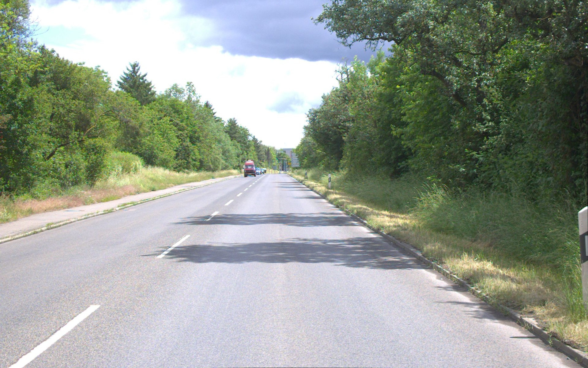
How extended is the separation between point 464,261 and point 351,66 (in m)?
61.0

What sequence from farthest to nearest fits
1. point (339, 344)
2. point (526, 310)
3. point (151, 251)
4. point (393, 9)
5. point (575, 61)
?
point (393, 9) → point (151, 251) → point (575, 61) → point (526, 310) → point (339, 344)

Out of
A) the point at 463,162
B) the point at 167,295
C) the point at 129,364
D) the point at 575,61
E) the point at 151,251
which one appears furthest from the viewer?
the point at 463,162

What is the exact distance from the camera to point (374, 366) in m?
8.17

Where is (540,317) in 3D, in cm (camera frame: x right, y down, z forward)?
(238, 130, 1007)

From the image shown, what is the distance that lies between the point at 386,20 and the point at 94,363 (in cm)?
2281

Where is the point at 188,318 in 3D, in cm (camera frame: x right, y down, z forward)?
(-105, 139, 1063)

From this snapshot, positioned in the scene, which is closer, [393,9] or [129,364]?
[129,364]

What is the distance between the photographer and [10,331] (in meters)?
9.75

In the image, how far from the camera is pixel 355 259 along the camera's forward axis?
681 inches

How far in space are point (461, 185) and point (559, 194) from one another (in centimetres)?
1156

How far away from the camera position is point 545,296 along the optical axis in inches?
443

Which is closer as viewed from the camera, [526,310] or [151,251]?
[526,310]

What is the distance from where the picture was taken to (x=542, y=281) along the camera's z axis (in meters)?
13.6

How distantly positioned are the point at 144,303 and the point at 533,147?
17.2 metres

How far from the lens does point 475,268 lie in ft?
46.9

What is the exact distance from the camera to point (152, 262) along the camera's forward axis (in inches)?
663

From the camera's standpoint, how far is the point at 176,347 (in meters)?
8.96

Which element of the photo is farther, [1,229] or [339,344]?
[1,229]

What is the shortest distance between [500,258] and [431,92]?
31.9 meters

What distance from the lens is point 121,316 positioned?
34.8 feet

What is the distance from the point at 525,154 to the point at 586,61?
12.0 meters

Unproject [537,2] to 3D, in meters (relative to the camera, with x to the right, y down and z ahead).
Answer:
(3.92, -2.81, 16.74)
